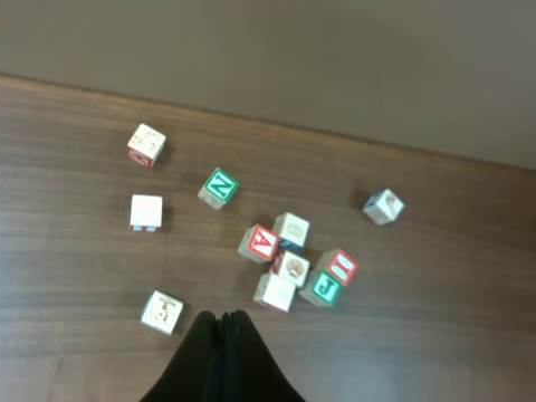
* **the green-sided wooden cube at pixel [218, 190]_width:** 0.03 m
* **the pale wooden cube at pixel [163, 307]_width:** 0.03 m
